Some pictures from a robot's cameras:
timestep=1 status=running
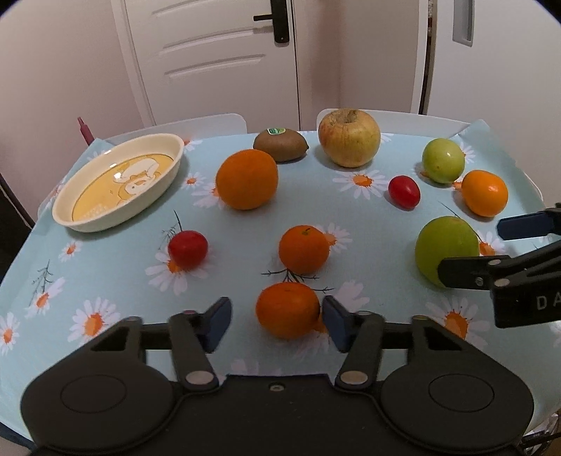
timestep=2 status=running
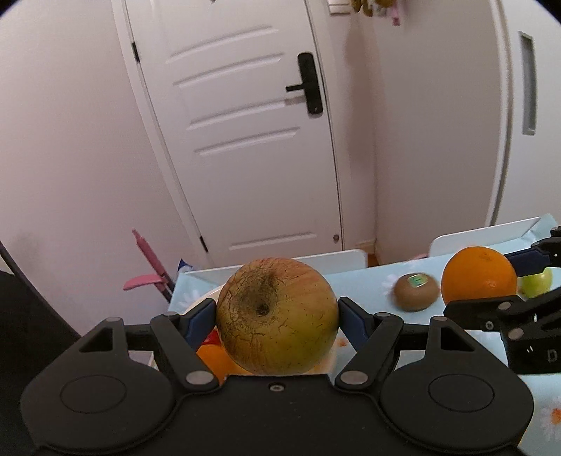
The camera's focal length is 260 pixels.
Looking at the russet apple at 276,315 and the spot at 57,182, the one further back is the spot at 57,182.
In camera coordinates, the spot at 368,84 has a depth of 911 mm.
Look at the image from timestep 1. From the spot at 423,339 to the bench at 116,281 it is 236 mm.
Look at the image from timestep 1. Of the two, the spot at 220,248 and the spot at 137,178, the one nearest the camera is the spot at 220,248.
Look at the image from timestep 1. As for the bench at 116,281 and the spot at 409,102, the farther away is the spot at 409,102.
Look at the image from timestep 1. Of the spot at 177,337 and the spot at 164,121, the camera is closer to the spot at 177,337.
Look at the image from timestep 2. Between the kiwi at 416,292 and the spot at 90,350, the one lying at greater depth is the kiwi at 416,292.
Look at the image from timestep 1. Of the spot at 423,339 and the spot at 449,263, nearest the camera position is the spot at 423,339.
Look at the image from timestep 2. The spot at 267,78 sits 926 mm from the camera.
